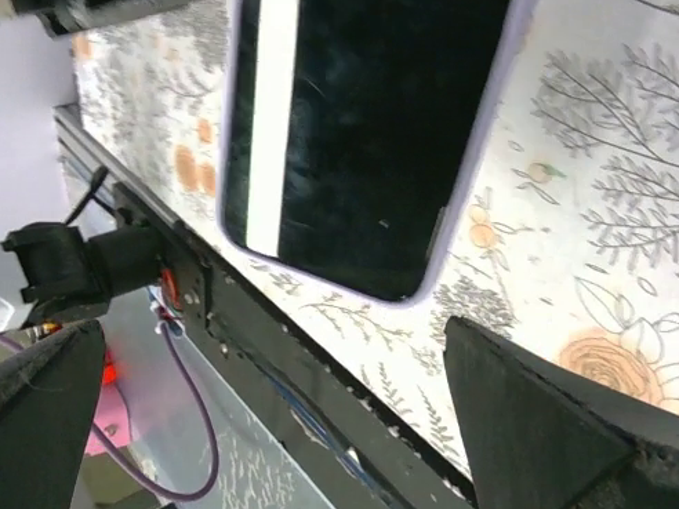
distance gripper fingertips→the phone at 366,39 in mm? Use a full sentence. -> The straight-line distance between the gripper tips and the phone at 366,39 is 77 millimetres.
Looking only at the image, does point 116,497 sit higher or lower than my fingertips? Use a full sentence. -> Point 116,497 is lower in the image.
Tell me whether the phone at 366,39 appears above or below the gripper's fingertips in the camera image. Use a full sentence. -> In the camera image, the phone at 366,39 is above the gripper's fingertips.
